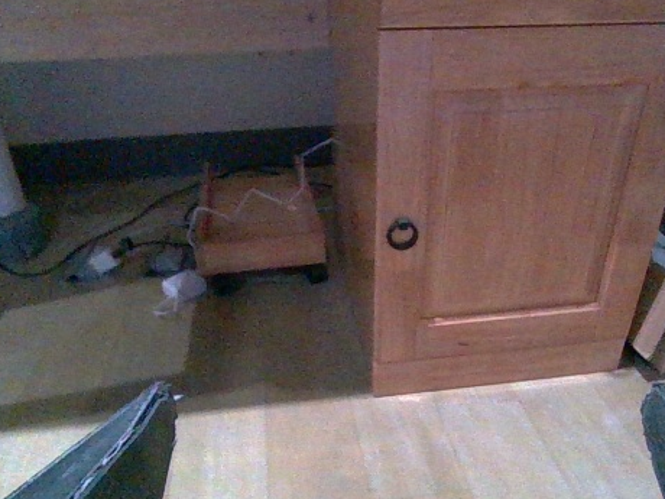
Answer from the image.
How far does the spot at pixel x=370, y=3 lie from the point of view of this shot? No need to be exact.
approx. 0.67 m

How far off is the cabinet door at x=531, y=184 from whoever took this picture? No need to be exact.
approx. 0.75 m

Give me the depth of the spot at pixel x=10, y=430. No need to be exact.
approx. 0.88 m

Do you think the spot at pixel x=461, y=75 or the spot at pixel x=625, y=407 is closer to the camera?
the spot at pixel x=461, y=75

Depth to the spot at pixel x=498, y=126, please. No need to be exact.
approx. 0.71 m

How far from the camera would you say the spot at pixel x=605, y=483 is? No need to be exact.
approx. 0.72 m

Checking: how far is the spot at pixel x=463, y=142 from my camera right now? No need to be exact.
approx. 0.71 m

